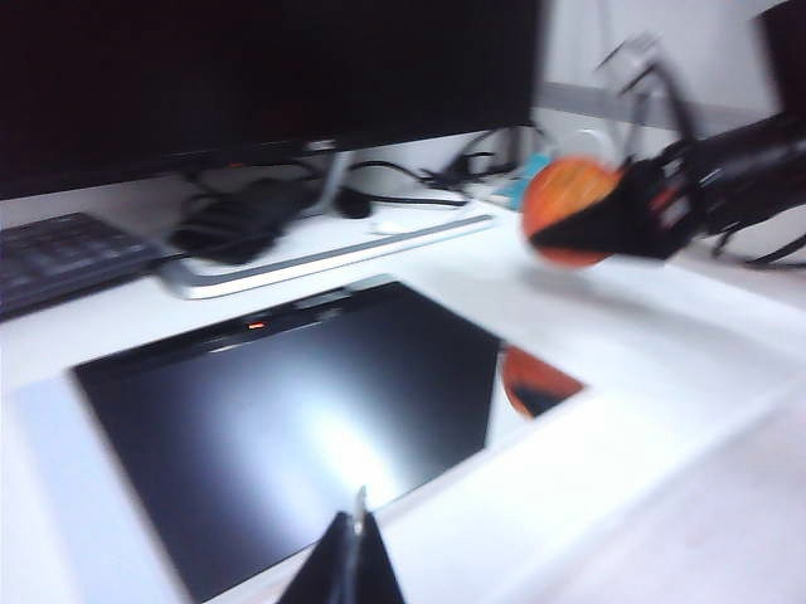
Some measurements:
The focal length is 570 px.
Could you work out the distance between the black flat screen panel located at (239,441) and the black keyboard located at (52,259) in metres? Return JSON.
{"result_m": 0.241}
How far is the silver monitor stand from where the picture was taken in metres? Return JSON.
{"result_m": 0.437}
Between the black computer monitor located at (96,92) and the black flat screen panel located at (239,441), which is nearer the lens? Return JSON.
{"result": "black flat screen panel"}
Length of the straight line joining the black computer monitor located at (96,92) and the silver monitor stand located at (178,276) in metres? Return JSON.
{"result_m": 0.136}
